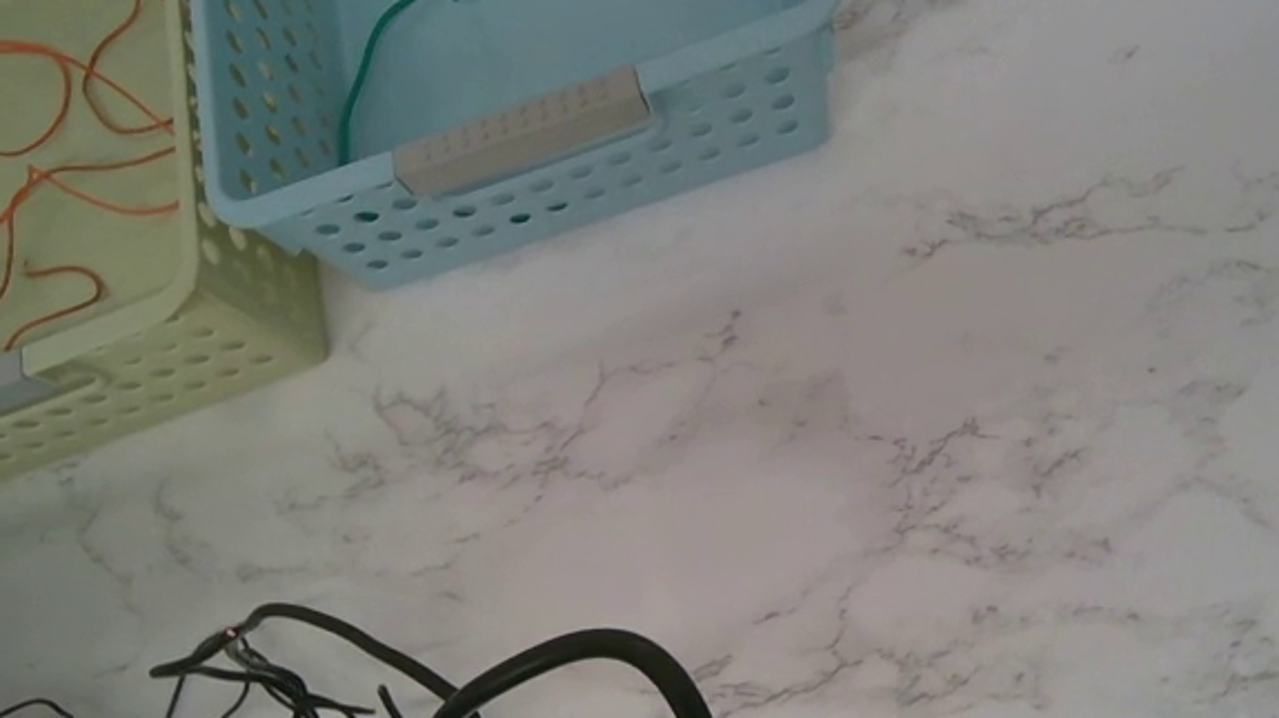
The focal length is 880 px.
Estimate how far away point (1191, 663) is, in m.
0.263
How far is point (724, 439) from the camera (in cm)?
31.1
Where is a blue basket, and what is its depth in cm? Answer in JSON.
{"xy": [626, 78], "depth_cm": 25.6}
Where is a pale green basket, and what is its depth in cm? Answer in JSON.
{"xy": [205, 314], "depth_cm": 28.7}
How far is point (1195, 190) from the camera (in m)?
0.300
